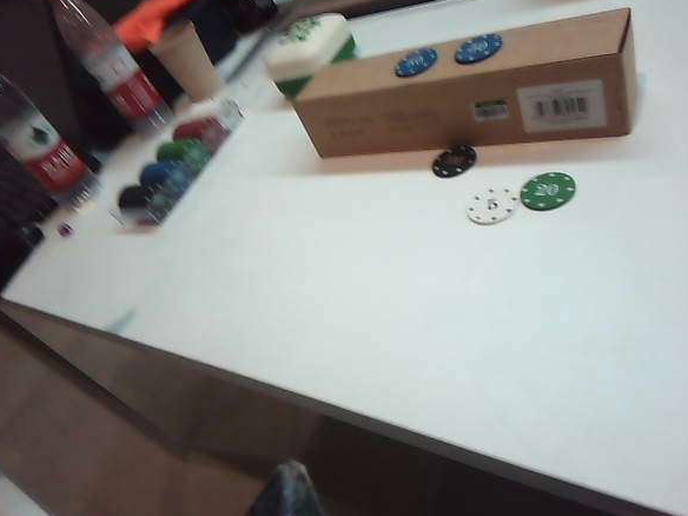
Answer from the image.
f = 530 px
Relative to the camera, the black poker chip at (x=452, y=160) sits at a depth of 18 in.
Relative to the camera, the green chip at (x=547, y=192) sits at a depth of 16 in.
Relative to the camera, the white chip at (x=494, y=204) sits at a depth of 16 in.
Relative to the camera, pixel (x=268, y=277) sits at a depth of 18 in.
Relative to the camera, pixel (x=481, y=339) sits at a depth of 13 in.
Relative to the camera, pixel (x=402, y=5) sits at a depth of 30 in.
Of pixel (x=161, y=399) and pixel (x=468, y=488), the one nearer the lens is pixel (x=468, y=488).
